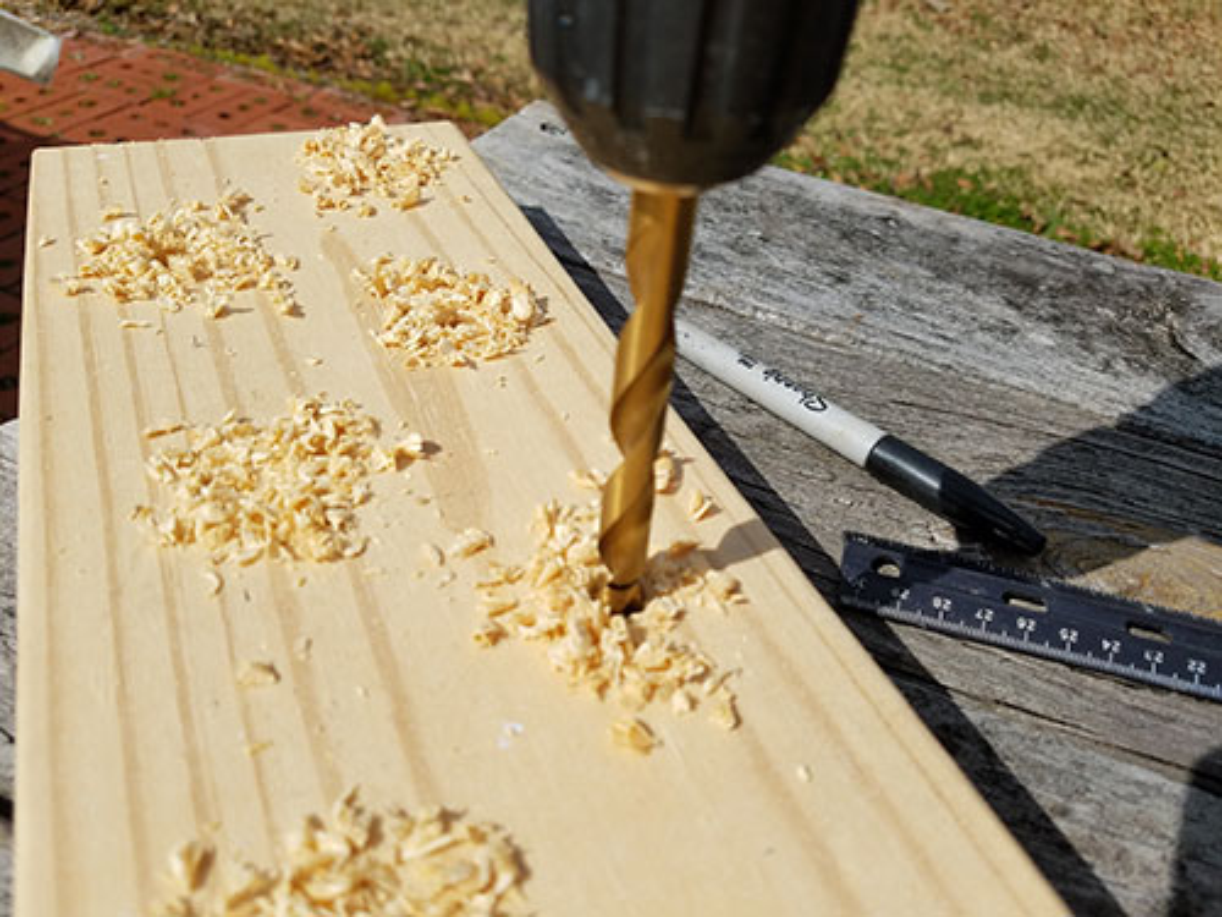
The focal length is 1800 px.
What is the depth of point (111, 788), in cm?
33.7
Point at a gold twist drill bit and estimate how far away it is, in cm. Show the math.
Location: (643, 380)
Edge pixels: (619, 610), (663, 189)
Size in pixels = sqrt((663 - 619)^2 + (610 - 189)^2) = 423 px
Physical size ≈ 8.1 cm
Depth = focal length * physical size / size in pixels = 1800 * 8.1 / 423 = 34.5 cm
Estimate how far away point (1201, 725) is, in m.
0.394
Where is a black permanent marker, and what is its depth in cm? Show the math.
Location: (861, 443)
Edge pixels: (675, 331), (1042, 546)
Size in pixels = sqrt((1042 - 675)^2 + (546 - 331)^2) = 425 px
Physical size ≈ 10.8 cm
Depth = focal length * physical size / size in pixels = 1800 * 10.8 / 425 = 45.7 cm
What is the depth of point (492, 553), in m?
0.397
